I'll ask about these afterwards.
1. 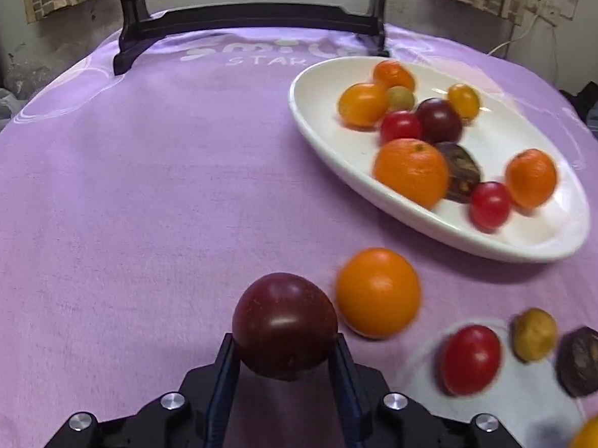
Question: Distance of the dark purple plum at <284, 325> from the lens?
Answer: Approx. 99 mm

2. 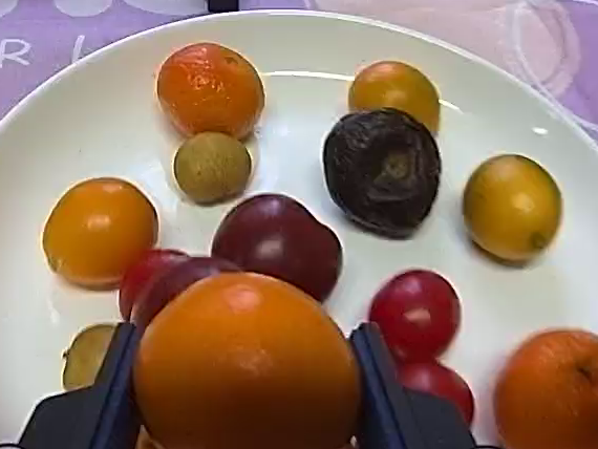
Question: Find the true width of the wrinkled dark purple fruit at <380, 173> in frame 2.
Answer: Approx. 43 mm

